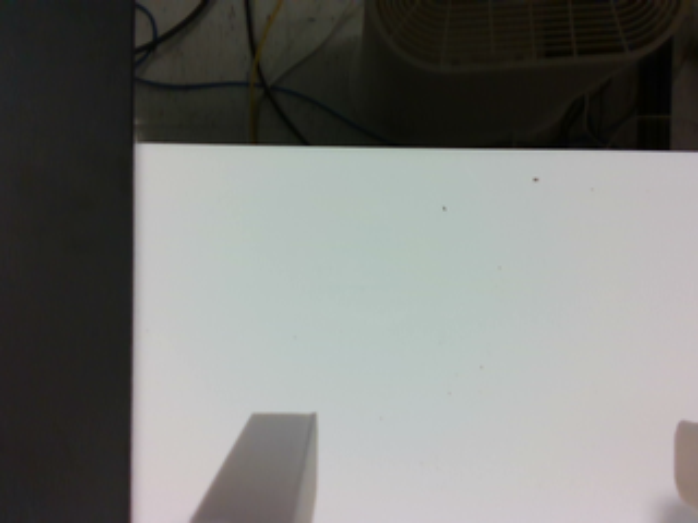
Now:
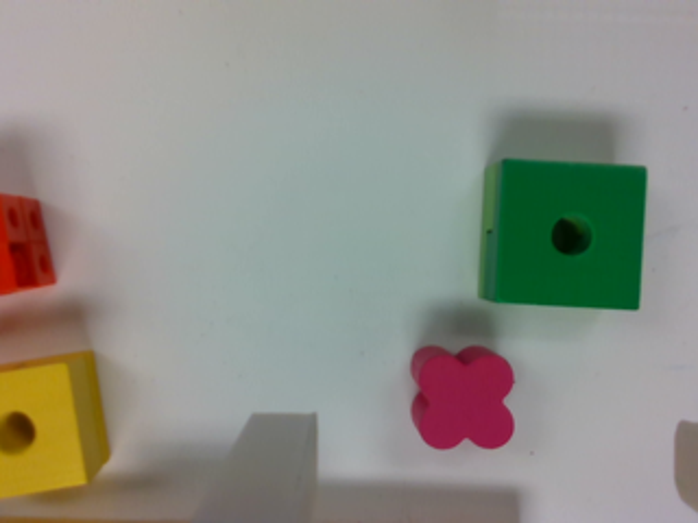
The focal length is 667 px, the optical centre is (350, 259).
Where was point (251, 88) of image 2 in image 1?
[442, 487]
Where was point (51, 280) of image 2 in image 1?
out of view
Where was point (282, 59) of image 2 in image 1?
[469, 461]
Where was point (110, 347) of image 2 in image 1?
out of view
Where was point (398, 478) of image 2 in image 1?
out of view
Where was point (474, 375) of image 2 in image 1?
out of view
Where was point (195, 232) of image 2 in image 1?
out of view
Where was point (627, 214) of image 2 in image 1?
out of view
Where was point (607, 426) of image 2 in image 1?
out of view
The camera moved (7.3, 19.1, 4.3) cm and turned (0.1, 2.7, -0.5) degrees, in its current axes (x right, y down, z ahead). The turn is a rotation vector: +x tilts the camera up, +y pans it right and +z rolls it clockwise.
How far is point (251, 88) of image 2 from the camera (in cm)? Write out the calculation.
Same point in image 1: (442, 487)
Lens distortion: small
Without the rotation = (442, 487) rotated by (-0.1, -2.7, 0.5) degrees = (408, 488)
Disparity in y = 488 - 88 = 400 px
Pixels from centre = 488 - 259 = 229 px
Depth = (focal length * move down - pixels from centre * move ahead) / disparity = (667 * 19.1 - 229 * 4.3) / 400 = (12739.7 - 984.7) / 400 = 11755 / 400 = 29.4 cm
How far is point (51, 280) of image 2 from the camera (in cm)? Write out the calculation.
Same point in image 1: out of view, so can't triangulate
Depth ≈ 28.9 cm
